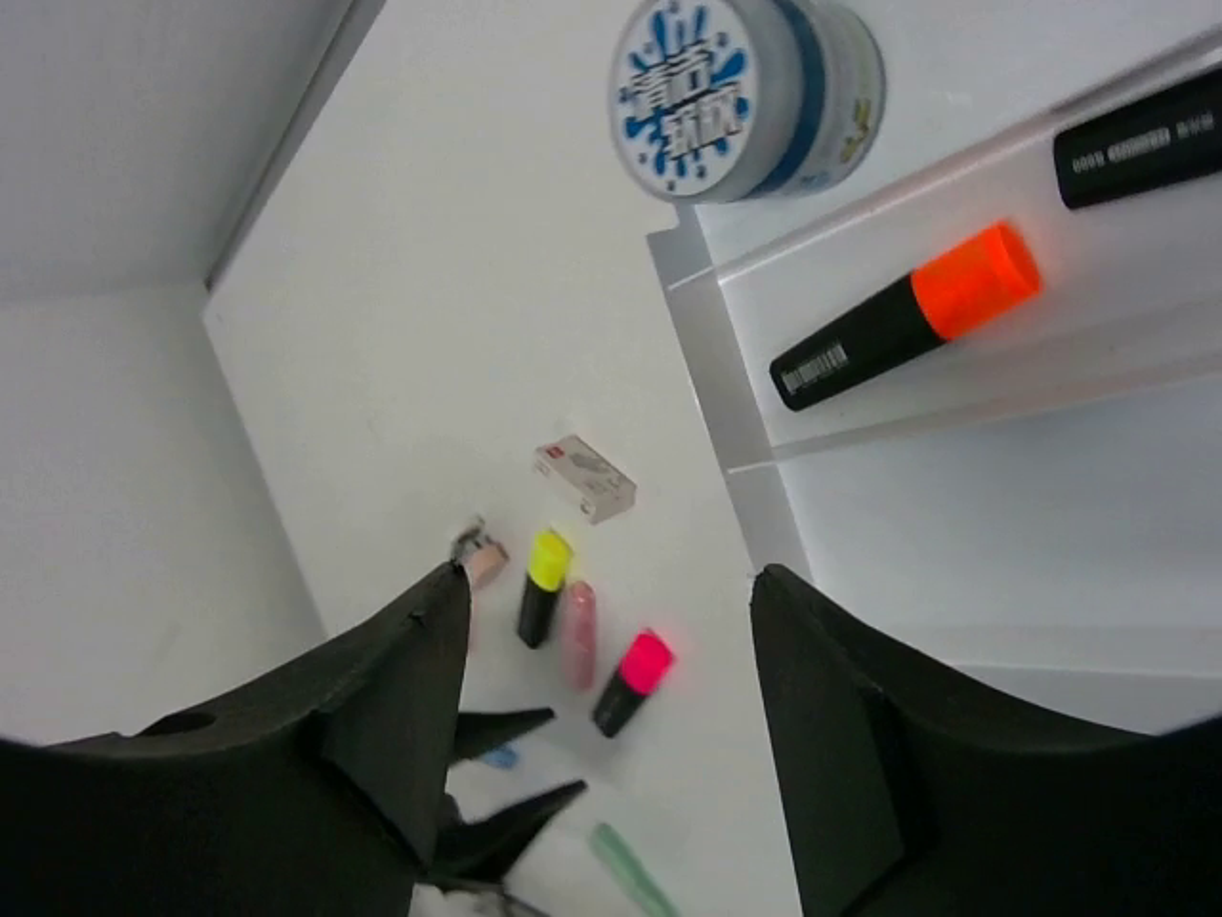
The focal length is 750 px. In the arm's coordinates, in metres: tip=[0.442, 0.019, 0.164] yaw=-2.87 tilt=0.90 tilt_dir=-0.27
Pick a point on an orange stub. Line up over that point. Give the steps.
Orange stub: at (986, 276)
Going straight down, the gripper lands at: (986, 379)
Offset right in the image ≈ -0.001 m
Offset up in the image ≈ 0.038 m
Image right, in the arm's axes = (cos(yaw), sin(yaw)) = (cos(-2.87), sin(-2.87)) = (-0.963, -0.268)
Image up, in the arm's axes = (-sin(yaw), cos(yaw)) = (0.268, -0.963)
Move = offset right * image right + offset up * image up = -0.001 * (-0.963, -0.268) + 0.038 * (0.268, -0.963) = (0.011, -0.036) m
Target = tip + move = (0.442, 0.019) + (0.011, -0.036) = (0.453, -0.017) m
Distance to move = sqrt(0.011^2 + (-0.036)^2) = 0.038 m
Lined up to begin with (within 0.02 m)? 0.038 >= 0.02, so no
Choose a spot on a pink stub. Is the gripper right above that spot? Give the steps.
Pink stub: at (646, 663)
Going straight down, the gripper lands at: (986, 379)
Offset right in the image ≈ -0.150 m
Offset up in the image ≈ -0.207 m
Image right, in the arm's axes = (cos(yaw), sin(yaw)) = (cos(-2.87), sin(-2.87)) = (-0.963, -0.268)
Image up, in the arm's axes = (-sin(yaw), cos(yaw)) = (0.268, -0.963)
Move = offset right * image right + offset up * image up = -0.150 * (-0.963, -0.268) + (-0.207) * (0.268, -0.963) = (0.089, 0.240) m
Target = tip + move = (0.442, 0.019) + (0.089, 0.240) = (0.531, 0.259) m
Distance to move = sqrt(0.089^2 + 0.240^2) = 0.256 m
Lined up (within 0.02 m)? 0.256 >= 0.02, so no
